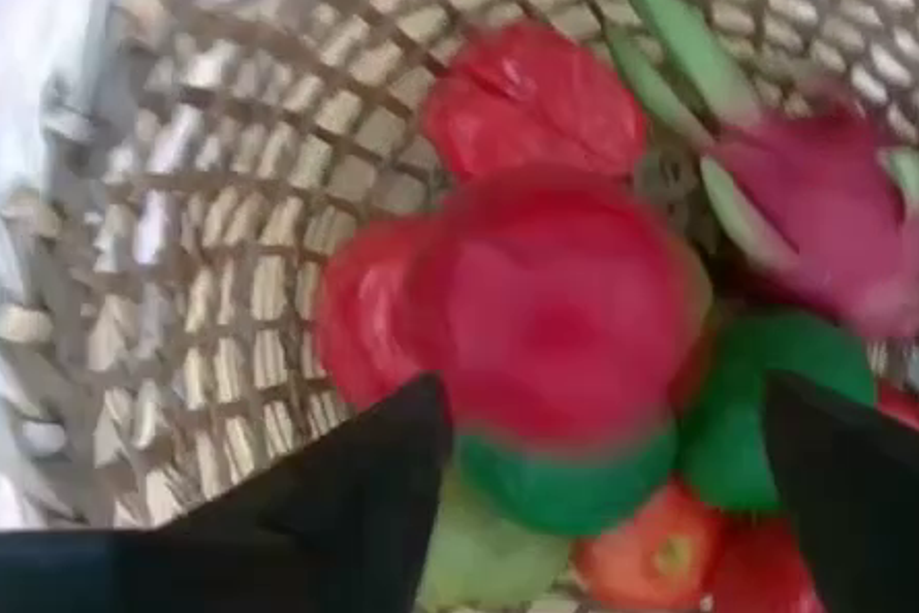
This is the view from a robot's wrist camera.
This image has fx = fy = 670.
With depth held fixed, what translation aligns the gripper with the pink dragon fruit at pixel (814, 197) in millimeters? No need to be exact. Don't use digits.

right: eighty-nine millimetres; up: three millimetres

Going 400 millimetres along the direction the fingers point: short of the pink dragon fruit at pixel (814, 197) still?

no

